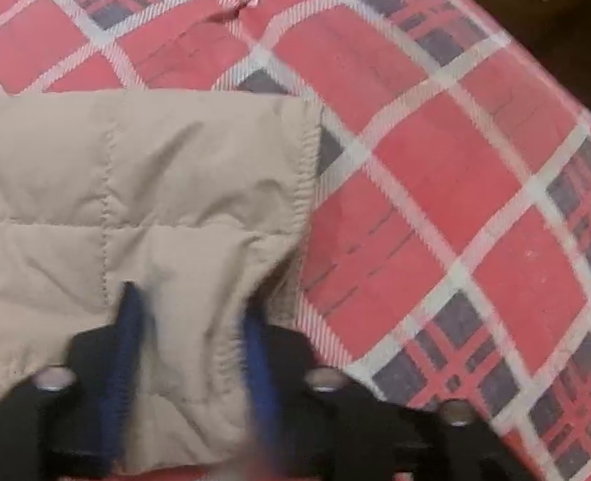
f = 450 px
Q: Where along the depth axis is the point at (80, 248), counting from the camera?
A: Roughly 11.5 cm from the viewpoint.
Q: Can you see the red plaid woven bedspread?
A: yes
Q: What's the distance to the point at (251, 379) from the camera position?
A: 9.5 cm from the camera.
